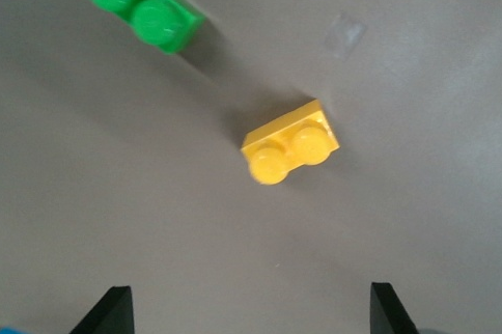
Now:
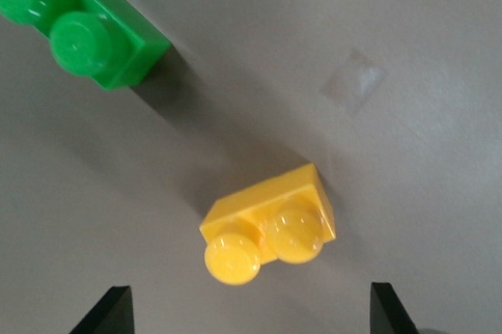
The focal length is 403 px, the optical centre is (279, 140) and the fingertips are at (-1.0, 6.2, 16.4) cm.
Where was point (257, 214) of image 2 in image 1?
[282, 135]
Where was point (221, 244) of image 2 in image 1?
[260, 156]
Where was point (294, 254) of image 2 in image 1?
[311, 158]
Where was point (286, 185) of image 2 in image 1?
[301, 114]
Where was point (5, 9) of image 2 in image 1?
[102, 2]
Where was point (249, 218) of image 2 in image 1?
[277, 139]
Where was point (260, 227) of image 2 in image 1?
[286, 144]
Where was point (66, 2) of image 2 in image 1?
out of view
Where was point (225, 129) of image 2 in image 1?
[250, 78]
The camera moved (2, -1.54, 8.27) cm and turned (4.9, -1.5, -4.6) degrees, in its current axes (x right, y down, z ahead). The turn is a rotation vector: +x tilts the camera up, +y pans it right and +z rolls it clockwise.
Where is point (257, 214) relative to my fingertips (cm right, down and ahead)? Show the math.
In image 1: (282, 135)
Lens distortion: small
With the camera's turn undone = (282, 135) rotated by (-4.9, 1.5, 4.6) degrees = (292, 170)
Disparity in y = 170 - 214 = -44 px
Pixels from centre = 170 - 140 = 30 px
Depth = (focal length · move down - pixels from centre · move ahead) / disparity = (403 · (-1.54) - 30 · 8.27) / (-44) = (-620.62 - 248.1) / (-44) = -868.72 / (-44) = 19.7 cm
Right of the camera = (x - centre x) · depth / focal length = (257 - 279) · 19.7 / 403 = -1.1 cm
Down from the camera = (y - centre y) · depth / focal length = (214 - 140) · 19.7 / 403 = 3.6 cm
Offset = (right, down, depth) - fingertips = (-1.1, 3.6, 19.7) - (-1.0, 6.2, 16.4) = (-0.1, -2.6, 3.3) cm
Would closing now pinch that exact spot? no
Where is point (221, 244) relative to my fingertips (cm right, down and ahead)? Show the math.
In image 1: (260, 156)
Lens distortion: small
With the camera's turn undone = (260, 156) rotated by (-4.9, 1.5, 4.6) degrees = (268, 189)
Disparity in y = 189 - 244 = -55 px
Pixels from centre = 189 - 140 = 49 px
Depth = (focal length · move down - pixels from centre · move ahead) / disparity = (403 · (-1.54) - 49 · 8.27) / (-55) = (-620.62 - 405.23) / (-55) = -1025.85 / (-55) = 18.7 cm
Right of the camera = (x - centre x) · depth / focal length = (221 - 279) · 18.7 / 403 = -2.7 cm
Down from the camera = (y - centre y) · depth / focal length = (244 - 140) · 18.7 / 403 = 4.8 cm
Offset = (right, down, depth) - fingertips = (-2.7, 4.8, 18.7) - (-1.0, 6.2, 16.4) = (-1.7, -1.4, 2.3) cm
Would closing now pinch that exact spot? no
